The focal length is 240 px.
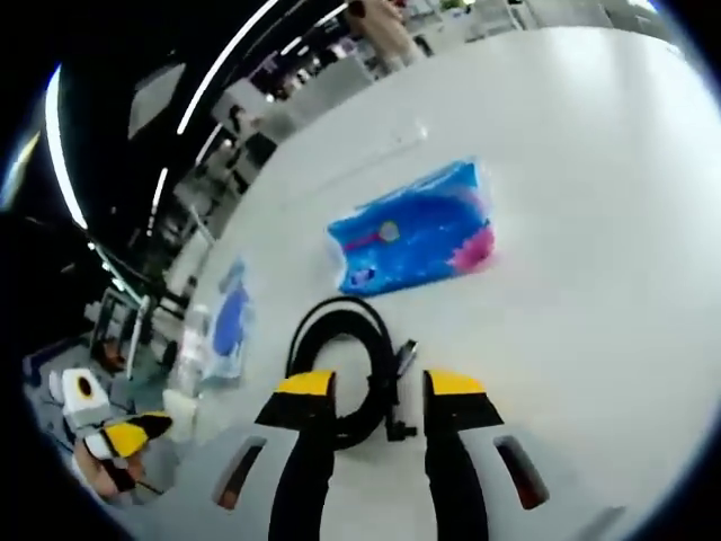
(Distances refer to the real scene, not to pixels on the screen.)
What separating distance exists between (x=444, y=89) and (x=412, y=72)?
0.294 m

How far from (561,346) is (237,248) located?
57.8 centimetres

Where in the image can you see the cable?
[329,311]

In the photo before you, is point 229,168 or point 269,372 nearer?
point 269,372

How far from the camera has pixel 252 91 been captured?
273.6cm

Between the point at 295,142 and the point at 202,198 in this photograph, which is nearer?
the point at 295,142

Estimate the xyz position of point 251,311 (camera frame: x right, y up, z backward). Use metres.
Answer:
(-0.168, -0.065, -0.293)

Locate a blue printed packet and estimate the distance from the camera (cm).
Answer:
[417,231], 18.2 cm

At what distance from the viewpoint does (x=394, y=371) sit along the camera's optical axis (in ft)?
0.429

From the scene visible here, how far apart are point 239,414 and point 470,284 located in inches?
10.93

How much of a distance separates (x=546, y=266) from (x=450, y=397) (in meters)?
0.102

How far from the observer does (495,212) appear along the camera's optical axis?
0.534 feet

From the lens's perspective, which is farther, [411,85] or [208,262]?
[208,262]

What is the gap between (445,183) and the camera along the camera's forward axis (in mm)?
162

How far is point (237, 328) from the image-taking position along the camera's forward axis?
28.6 centimetres

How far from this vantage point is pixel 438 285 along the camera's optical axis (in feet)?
0.527

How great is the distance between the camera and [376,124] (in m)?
0.393

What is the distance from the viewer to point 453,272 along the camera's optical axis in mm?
155

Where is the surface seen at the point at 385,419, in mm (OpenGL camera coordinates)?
(7, -91, -119)
